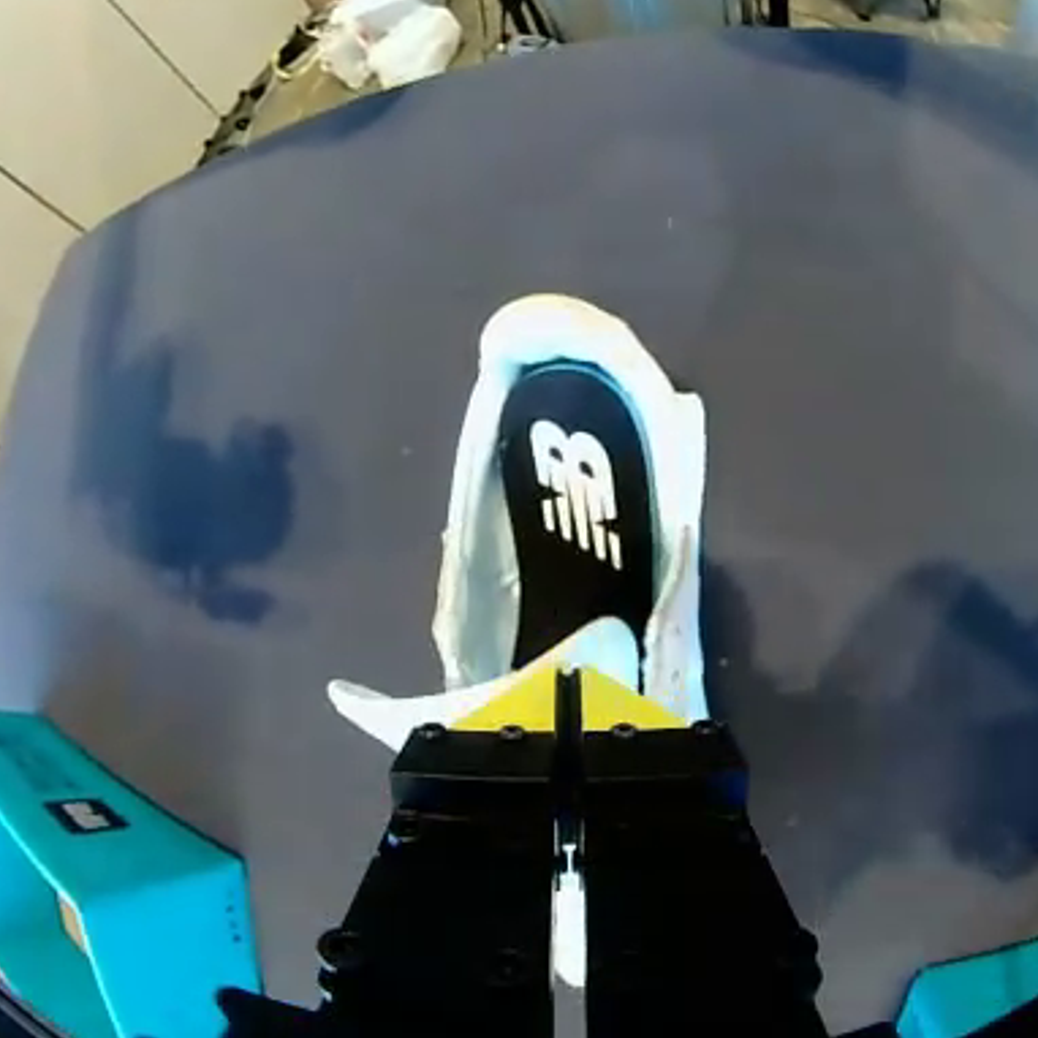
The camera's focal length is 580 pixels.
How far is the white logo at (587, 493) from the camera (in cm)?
22.2
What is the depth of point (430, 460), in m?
0.311
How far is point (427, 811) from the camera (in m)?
0.070
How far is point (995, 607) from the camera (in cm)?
21.1
